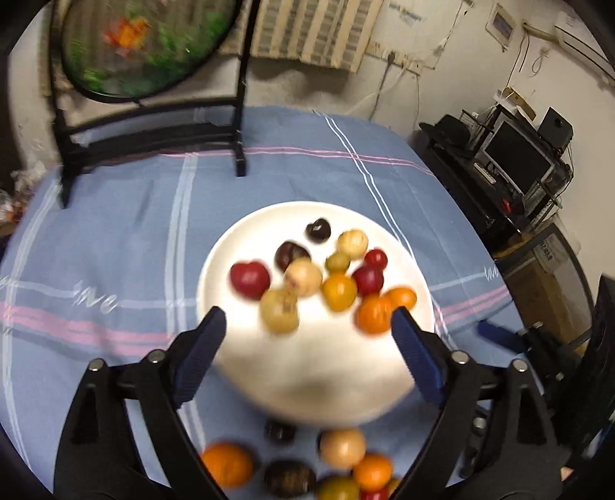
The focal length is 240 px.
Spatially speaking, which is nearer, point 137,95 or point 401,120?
point 137,95

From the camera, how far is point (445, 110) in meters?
1.063

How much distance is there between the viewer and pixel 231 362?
177 mm

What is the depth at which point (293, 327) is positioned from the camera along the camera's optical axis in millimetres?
203

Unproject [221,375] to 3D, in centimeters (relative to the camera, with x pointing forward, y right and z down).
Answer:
(18.7, -8.1, 12.3)

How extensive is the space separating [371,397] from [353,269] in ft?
0.516

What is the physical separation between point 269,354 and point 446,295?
25.7 cm

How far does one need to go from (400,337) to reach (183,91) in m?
1.100

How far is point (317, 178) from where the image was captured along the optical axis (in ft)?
1.258

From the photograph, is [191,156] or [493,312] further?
[191,156]

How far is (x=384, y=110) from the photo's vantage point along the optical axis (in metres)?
1.037

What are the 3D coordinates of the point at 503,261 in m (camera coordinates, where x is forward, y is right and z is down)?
(0.642, 0.719, 0.064)

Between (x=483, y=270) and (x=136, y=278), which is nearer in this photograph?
(x=136, y=278)

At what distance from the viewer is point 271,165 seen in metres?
0.387

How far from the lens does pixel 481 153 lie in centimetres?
114.5

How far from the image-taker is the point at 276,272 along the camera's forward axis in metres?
0.263

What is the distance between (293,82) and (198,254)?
3.058 ft
